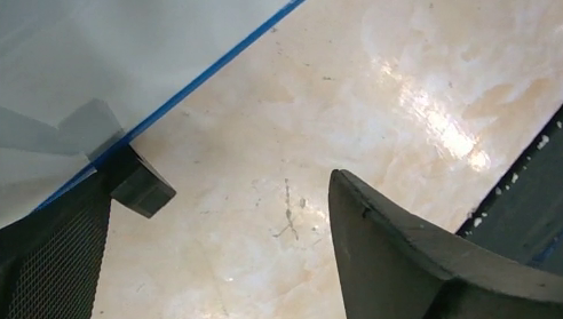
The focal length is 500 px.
**Question:** Identify the one closer to the camera: the spot at (6, 153) or the spot at (197, 174).
**Answer:** the spot at (6, 153)

**Question:** Identify the one closer to the camera: the spot at (193, 109) or the spot at (238, 293).
**Answer:** the spot at (193, 109)

**Question:** Identify the one closer to the camera: the spot at (31, 308) or the spot at (422, 60).
**Answer:** the spot at (31, 308)

**Question:** how far is it the spot at (6, 153) to the spot at (193, 109)
**Answer:** 2.6 in

**Question:** depth from camera for the spot at (196, 23)
**Answer:** 6.6 in

